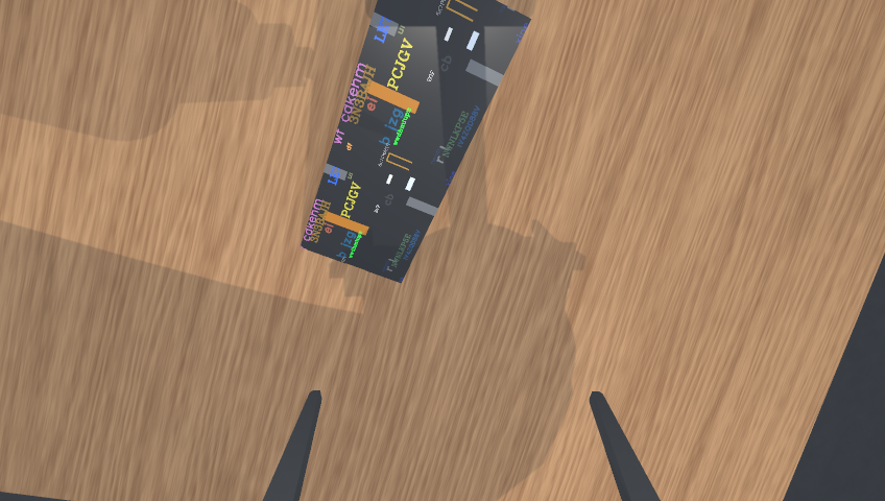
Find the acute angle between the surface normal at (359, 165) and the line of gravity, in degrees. 26
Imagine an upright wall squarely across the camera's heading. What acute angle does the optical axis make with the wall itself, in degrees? 13
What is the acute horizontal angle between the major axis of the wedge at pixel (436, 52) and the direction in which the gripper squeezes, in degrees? 69
